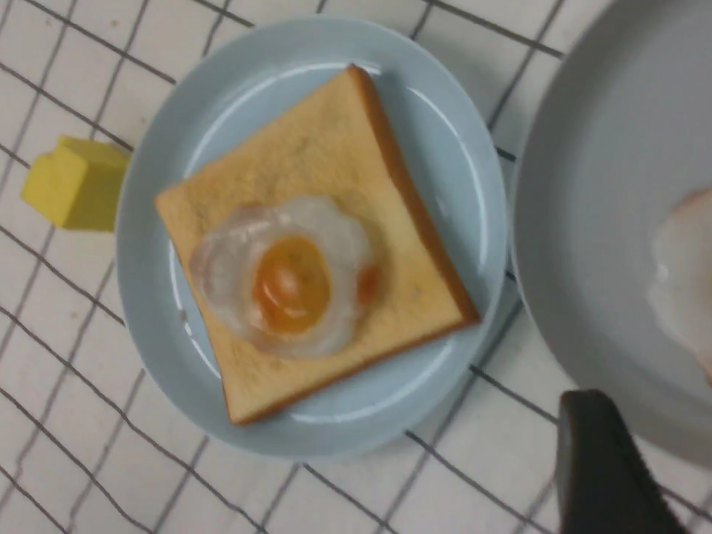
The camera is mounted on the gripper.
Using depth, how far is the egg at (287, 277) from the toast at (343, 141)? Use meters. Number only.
0.057
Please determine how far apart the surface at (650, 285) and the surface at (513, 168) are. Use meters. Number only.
0.065
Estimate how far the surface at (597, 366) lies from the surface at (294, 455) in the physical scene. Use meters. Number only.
0.131
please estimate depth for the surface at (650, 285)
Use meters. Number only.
0.224
